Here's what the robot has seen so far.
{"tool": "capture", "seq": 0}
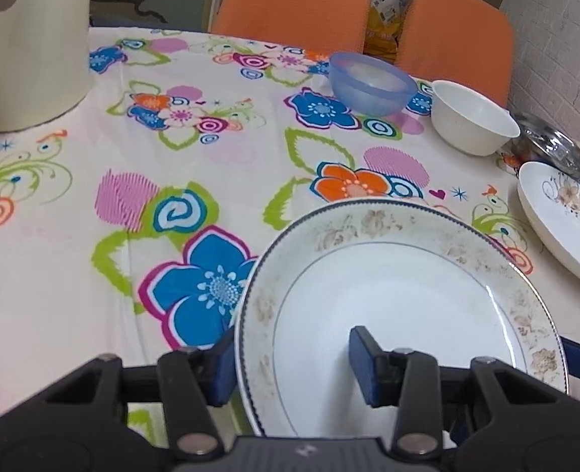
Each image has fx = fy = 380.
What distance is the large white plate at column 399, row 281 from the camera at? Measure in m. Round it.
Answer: 0.19
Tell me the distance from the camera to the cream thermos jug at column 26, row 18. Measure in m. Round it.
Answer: 0.20
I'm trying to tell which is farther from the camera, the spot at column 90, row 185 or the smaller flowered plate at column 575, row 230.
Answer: smaller flowered plate at column 575, row 230
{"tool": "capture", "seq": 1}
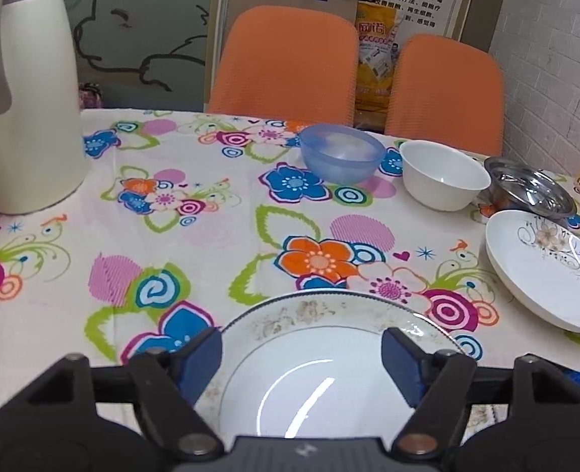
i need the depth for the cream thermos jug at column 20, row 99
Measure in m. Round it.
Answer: 0.25
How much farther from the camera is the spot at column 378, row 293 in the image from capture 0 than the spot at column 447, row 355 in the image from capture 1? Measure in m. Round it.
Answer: 0.08
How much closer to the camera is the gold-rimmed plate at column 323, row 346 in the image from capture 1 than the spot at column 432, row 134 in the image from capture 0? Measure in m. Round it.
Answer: 0.16
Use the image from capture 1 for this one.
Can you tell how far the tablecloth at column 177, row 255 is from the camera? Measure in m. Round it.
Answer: 0.30
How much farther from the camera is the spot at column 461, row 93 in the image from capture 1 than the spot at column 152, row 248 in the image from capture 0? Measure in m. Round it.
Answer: 0.72
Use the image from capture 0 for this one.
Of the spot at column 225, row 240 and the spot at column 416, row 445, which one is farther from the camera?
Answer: spot at column 225, row 240
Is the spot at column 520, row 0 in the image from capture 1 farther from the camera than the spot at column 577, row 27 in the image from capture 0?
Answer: yes
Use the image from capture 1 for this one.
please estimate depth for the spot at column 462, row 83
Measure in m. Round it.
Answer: 0.93
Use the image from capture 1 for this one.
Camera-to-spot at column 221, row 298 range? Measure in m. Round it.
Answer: 0.27
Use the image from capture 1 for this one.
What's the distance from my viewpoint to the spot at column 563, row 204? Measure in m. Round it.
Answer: 0.40
